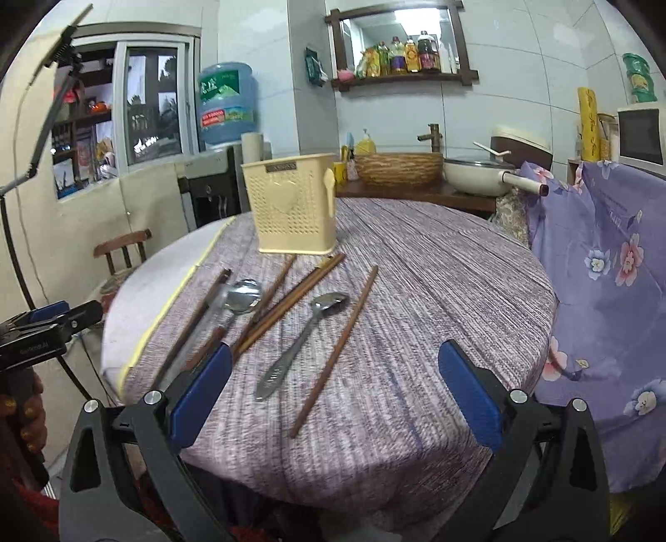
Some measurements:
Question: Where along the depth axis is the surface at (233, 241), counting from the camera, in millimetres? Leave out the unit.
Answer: 508

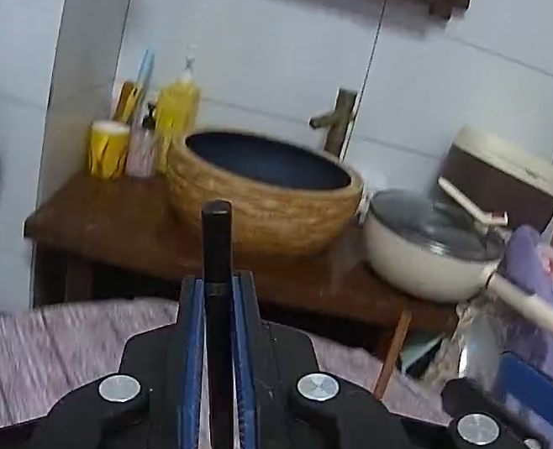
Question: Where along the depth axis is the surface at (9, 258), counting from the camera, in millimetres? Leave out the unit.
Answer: 903

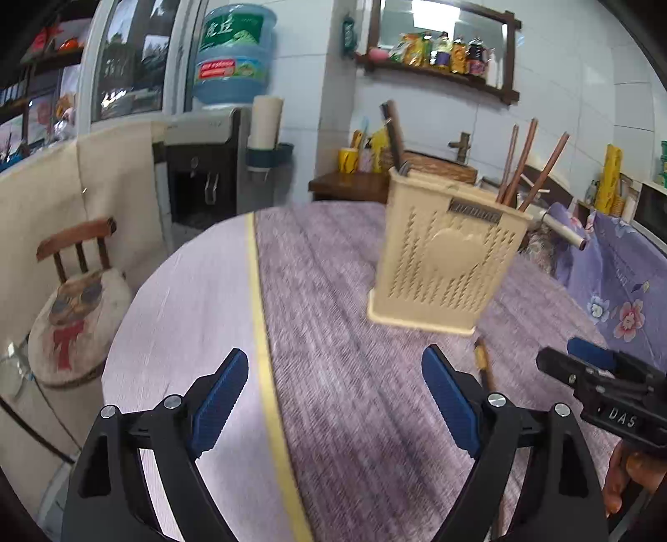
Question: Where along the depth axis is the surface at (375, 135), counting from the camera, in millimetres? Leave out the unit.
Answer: 1002

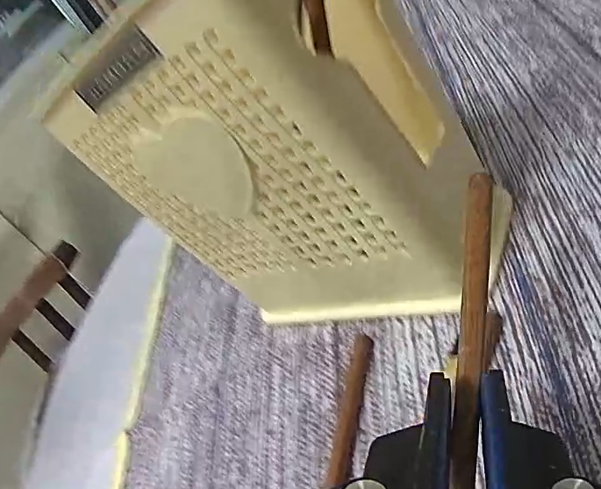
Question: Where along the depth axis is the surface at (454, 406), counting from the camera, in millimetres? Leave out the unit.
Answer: 120

